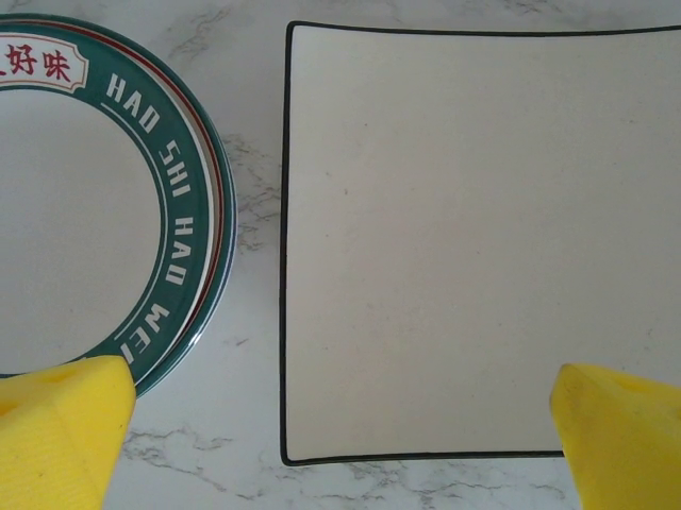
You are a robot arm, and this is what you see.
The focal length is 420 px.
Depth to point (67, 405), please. 0.074 metres
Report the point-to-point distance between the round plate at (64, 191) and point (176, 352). 0.096 metres
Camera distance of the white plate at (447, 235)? 0.223 metres
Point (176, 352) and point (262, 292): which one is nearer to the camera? point (176, 352)
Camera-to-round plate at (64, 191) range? 0.198 metres
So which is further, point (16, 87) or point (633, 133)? point (633, 133)
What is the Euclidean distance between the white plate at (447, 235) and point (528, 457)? 0.116 metres
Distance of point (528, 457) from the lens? 0.200 metres
